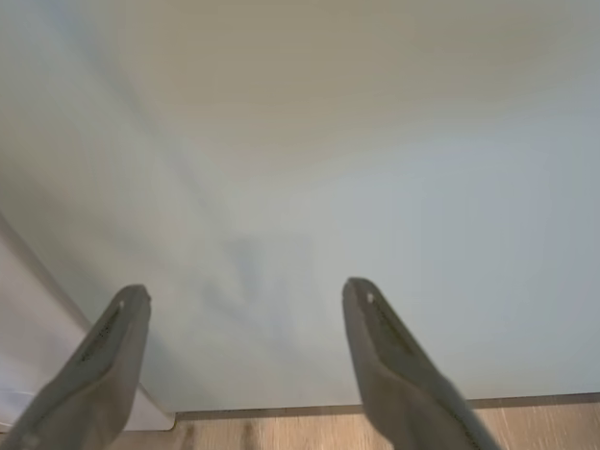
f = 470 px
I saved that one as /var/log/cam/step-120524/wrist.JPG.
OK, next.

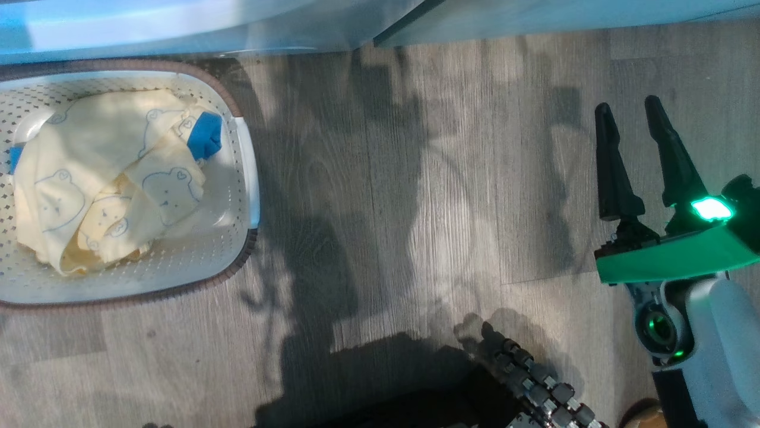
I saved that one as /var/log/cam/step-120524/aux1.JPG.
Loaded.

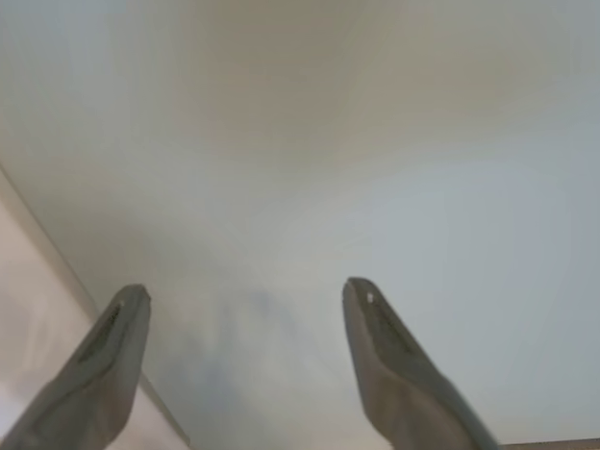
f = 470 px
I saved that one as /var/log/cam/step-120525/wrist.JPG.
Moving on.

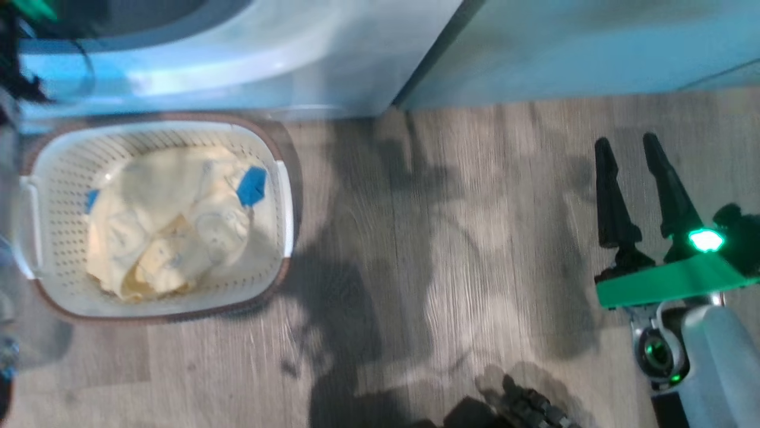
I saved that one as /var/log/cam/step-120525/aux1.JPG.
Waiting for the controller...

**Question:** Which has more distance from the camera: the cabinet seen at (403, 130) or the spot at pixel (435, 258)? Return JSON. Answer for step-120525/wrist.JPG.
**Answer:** {"answer": "spot at pixel (435, 258)"}

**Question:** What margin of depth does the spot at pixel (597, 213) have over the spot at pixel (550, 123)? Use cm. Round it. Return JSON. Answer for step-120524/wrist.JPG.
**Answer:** {"answer_cm": 4}

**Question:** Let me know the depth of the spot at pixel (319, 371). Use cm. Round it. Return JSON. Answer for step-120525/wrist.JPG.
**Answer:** {"answer_cm": 30}

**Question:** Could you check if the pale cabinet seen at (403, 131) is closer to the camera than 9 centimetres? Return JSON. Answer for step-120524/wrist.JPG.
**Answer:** {"answer": false}

